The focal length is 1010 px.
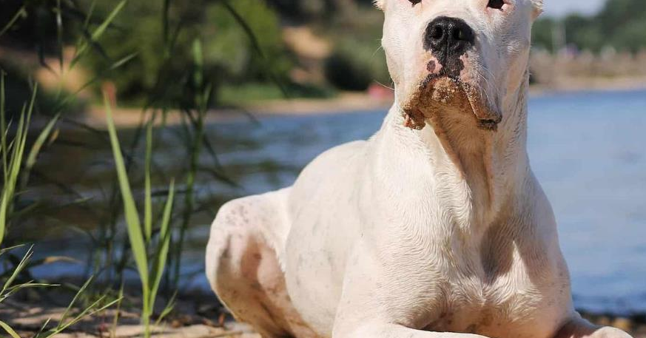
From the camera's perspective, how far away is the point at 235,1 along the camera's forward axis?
4685cm

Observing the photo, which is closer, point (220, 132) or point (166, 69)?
point (166, 69)

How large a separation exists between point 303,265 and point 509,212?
3.50 ft

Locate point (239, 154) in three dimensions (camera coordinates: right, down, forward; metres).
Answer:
(-1.59, -0.28, 19.39)

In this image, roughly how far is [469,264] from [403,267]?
24 centimetres

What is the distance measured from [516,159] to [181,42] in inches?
148

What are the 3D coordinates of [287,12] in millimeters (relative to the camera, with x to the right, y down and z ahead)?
(-2175, -9618, 61991)

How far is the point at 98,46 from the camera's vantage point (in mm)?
5015

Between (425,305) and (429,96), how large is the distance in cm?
75

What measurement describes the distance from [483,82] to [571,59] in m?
75.3

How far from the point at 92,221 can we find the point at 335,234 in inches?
226

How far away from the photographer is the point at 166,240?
374 cm

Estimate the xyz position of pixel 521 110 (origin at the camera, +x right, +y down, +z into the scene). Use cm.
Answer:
(73, -21, 368)

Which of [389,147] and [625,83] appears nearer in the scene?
[389,147]

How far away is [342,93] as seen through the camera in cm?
4873

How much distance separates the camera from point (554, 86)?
6897 cm

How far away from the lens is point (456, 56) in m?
3.24

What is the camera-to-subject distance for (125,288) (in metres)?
6.86

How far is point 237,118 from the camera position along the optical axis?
1402 inches

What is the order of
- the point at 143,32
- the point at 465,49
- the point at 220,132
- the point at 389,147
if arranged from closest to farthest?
the point at 465,49, the point at 389,147, the point at 220,132, the point at 143,32

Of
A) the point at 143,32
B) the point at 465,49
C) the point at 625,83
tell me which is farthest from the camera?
the point at 625,83

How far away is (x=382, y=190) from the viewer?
12.3 feet
